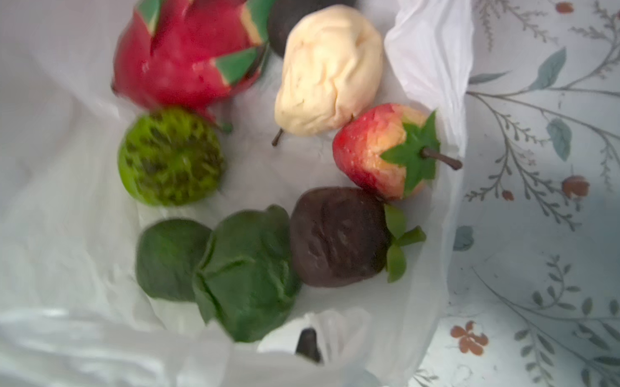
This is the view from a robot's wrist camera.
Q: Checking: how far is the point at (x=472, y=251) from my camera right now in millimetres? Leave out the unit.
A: 158
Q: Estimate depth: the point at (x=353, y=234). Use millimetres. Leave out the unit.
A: 143
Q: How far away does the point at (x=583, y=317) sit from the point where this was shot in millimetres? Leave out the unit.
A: 132
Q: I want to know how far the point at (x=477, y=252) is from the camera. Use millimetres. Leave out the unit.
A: 157
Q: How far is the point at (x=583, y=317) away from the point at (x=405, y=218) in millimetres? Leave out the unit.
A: 94
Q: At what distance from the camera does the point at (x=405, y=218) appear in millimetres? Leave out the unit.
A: 153
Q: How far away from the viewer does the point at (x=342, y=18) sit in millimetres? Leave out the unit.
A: 154
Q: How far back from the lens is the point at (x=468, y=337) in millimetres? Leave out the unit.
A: 151
